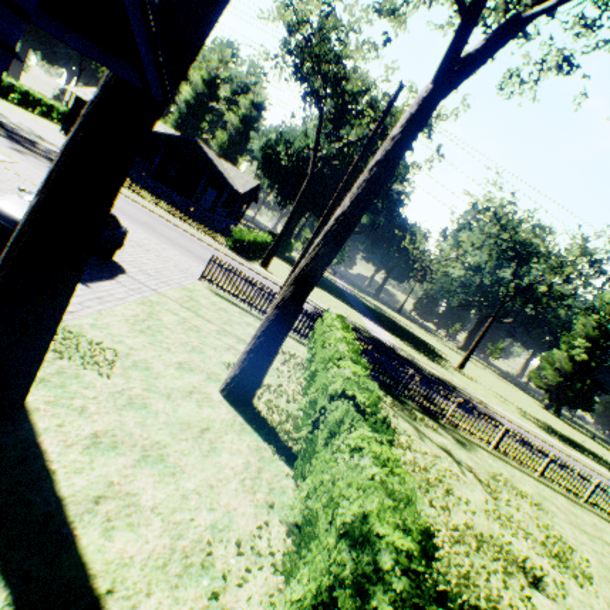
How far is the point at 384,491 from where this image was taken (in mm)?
5855

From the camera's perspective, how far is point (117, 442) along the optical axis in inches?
263

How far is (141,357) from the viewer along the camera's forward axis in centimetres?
971

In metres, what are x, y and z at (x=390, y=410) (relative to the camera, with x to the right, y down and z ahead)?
(3.22, 3.99, 17.11)

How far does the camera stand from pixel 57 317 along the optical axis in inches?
232

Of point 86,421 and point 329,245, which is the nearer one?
point 86,421

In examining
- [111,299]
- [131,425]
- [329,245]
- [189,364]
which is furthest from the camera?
[111,299]

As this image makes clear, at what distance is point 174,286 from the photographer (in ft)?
54.4

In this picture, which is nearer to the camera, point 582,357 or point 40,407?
point 40,407

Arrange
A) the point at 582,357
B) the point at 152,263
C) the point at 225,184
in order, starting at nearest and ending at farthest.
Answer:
the point at 152,263
the point at 225,184
the point at 582,357

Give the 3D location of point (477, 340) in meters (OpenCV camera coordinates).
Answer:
(19.20, 4.01, 50.44)

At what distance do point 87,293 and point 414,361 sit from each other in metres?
26.8

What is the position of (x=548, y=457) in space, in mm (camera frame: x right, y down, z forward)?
(11011, 6913, 20351)

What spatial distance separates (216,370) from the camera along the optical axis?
1135cm

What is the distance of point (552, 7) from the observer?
8831 millimetres

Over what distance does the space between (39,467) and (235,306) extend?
1364cm

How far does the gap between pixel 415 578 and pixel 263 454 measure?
4581 mm

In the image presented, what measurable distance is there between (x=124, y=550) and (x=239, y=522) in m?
1.85

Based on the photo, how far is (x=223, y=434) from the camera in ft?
28.2

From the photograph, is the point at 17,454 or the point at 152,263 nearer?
the point at 17,454

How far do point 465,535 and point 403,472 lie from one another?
4.73 meters

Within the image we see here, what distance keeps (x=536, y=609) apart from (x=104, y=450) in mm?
8638

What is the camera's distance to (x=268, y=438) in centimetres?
925
